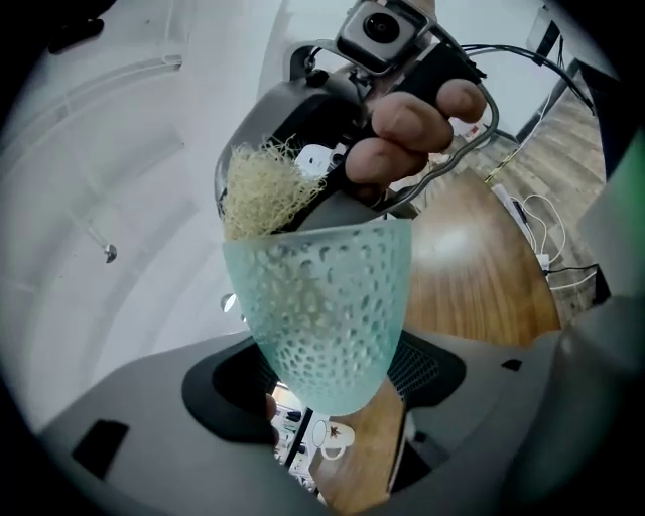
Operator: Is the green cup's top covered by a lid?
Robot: No, it has no lid and its top is open.
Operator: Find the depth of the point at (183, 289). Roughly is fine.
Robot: 2630 mm
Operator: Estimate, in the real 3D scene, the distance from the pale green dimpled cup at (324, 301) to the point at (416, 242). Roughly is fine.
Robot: 559 mm
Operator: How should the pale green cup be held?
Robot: Grip it gently around its sides so that it doesn't slip or crack.
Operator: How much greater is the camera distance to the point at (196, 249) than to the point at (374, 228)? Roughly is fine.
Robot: 2743 mm
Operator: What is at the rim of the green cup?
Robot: A pale yellow, fibrous scrubber
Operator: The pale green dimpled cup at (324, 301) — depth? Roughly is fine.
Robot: 48 mm
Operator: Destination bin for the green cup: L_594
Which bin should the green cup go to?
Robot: Bin L_594
